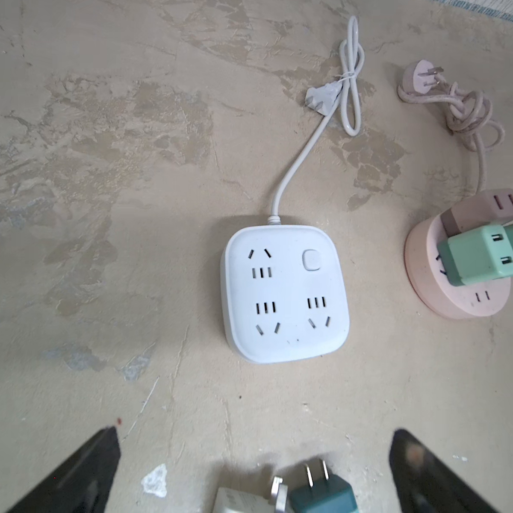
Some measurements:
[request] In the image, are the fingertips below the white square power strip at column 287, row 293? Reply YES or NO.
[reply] YES.
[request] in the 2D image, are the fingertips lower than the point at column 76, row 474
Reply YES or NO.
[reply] NO.
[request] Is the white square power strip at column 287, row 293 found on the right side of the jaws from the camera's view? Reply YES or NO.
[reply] YES
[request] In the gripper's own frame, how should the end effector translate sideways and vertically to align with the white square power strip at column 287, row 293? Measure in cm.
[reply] It's 2.7 cm to the right and 4.0 cm down.
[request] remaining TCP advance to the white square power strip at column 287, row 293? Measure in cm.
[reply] 12.1 cm or so.
